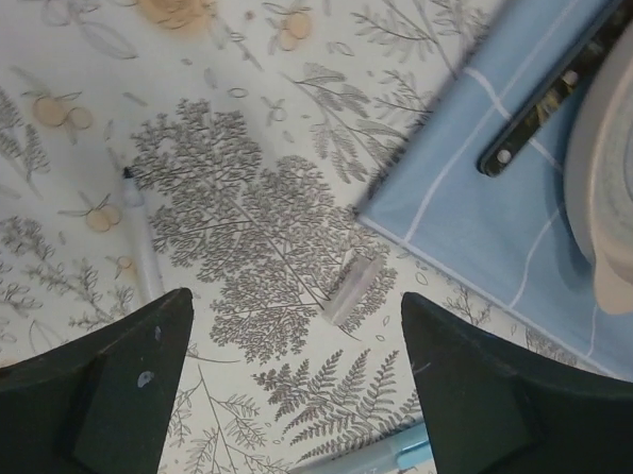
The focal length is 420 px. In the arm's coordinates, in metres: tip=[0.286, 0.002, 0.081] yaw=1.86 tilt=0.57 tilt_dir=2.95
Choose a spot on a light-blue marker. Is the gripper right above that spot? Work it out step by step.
Light-blue marker: at (403, 450)
Spot straight below the gripper: (260, 240)
Offset right in the image ≈ 0.088 m
Offset up in the image ≈ -0.152 m
Image right, in the arm's axes = (cos(yaw), sin(yaw)) = (cos(1.86), sin(1.86)) = (-0.285, 0.958)
Image up, in the arm's axes = (-sin(yaw), cos(yaw)) = (-0.958, -0.285)
Move = offset right × image right + offset up × image up = 0.088 × (-0.285, 0.958) + (-0.152) × (-0.958, -0.285) = (0.121, 0.128) m
Target = tip + move = (0.286, 0.002) + (0.121, 0.128) = (0.407, 0.130) m
Distance to move = √(0.121² + 0.128²) = 0.176 m
Lined up (within 0.02 m)? 0.176 ≥ 0.02, so no
